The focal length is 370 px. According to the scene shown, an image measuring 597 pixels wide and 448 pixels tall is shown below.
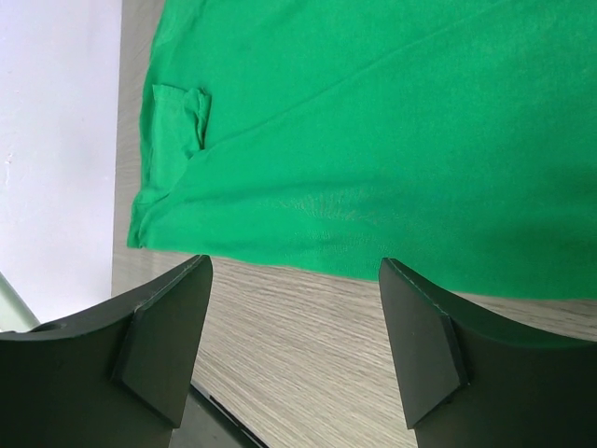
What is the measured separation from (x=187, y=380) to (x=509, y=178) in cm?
15.0

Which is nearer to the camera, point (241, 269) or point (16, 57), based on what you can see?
point (241, 269)

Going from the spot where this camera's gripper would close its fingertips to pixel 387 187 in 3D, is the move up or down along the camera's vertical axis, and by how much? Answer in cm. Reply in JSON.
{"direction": "up", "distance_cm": 3.8}

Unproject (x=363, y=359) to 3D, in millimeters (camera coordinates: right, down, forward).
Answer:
(38, 82, 218)

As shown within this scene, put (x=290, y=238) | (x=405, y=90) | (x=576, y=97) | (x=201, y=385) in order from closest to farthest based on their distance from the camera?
(x=576, y=97) → (x=405, y=90) → (x=290, y=238) → (x=201, y=385)

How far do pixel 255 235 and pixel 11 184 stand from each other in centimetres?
61.3

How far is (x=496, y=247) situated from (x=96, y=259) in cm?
78.8

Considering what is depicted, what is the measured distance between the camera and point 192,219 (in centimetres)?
41.2

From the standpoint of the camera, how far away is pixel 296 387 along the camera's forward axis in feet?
0.87

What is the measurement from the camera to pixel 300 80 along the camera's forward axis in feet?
0.89

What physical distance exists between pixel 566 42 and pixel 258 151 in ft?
0.71

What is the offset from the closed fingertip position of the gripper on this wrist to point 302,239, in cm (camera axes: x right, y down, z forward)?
(0.5, -0.7, 11.2)

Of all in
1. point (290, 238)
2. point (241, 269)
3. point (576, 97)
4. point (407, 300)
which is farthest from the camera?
point (241, 269)

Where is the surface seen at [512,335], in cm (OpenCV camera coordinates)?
(4.3, 2.2, 7.2)

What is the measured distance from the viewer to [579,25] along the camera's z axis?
13.8 cm

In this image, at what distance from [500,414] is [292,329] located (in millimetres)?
216

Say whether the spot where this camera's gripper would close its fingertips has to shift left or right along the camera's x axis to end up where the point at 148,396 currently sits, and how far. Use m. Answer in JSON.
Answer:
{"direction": "left", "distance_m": 0.035}

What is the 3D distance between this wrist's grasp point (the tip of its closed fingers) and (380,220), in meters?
0.08

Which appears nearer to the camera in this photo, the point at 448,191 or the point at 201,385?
the point at 448,191

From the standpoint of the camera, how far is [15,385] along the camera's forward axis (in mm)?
53

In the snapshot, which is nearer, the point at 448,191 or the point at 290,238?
the point at 448,191

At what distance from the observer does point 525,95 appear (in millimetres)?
152

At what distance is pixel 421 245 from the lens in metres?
0.19

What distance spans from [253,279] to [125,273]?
0.43 metres

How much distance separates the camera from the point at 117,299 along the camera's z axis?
3.83 inches

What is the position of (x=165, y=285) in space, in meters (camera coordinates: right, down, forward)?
(-0.040, 0.018, 0.107)

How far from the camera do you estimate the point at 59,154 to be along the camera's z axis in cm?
70.7
